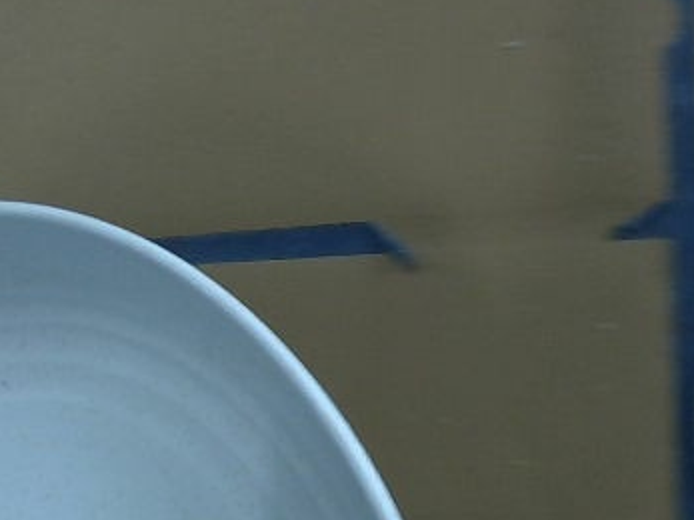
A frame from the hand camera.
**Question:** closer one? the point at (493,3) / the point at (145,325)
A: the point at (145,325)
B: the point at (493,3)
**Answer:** A: the point at (145,325)

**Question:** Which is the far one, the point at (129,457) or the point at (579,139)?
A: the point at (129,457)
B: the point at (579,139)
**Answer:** B: the point at (579,139)

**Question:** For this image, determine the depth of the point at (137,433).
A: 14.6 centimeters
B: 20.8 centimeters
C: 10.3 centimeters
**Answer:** B: 20.8 centimeters

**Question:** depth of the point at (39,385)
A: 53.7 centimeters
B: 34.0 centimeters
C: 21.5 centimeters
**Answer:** C: 21.5 centimeters

